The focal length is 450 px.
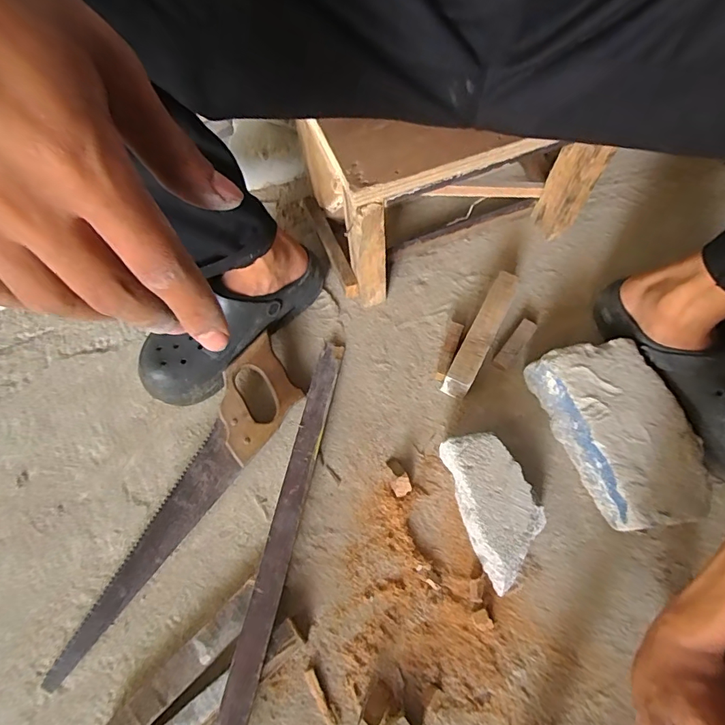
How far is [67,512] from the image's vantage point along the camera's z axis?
53.6cm

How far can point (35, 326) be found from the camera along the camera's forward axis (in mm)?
641

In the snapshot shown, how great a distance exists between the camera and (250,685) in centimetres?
42.9

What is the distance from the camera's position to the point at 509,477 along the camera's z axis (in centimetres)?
46.2

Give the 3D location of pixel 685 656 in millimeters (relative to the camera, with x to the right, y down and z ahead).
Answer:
(237, 216, 328)

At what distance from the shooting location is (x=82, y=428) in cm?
57.3

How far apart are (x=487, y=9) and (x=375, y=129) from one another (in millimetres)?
158

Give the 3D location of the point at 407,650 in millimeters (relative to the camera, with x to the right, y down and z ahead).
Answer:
(47, 300, 466)

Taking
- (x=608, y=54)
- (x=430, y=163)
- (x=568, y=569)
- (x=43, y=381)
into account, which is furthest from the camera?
(x=43, y=381)

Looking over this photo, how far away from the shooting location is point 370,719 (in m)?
0.423

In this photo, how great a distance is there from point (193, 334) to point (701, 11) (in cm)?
36.0

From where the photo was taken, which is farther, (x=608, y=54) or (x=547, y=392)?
(x=547, y=392)

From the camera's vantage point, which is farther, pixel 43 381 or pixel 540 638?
pixel 43 381

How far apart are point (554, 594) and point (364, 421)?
0.281m

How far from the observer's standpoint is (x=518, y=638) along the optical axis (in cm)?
46.5

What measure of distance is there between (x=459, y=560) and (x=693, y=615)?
0.219m

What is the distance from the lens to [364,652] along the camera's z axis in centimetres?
46.6

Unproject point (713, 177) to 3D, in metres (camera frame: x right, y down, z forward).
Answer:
(0.533, -0.281, 0.679)

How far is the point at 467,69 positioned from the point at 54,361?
61.4 cm

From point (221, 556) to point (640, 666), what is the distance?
0.412 meters

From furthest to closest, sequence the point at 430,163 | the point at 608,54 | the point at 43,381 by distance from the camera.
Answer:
the point at 43,381 → the point at 430,163 → the point at 608,54

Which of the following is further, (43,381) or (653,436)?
(43,381)

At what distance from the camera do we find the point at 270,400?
1.901 ft
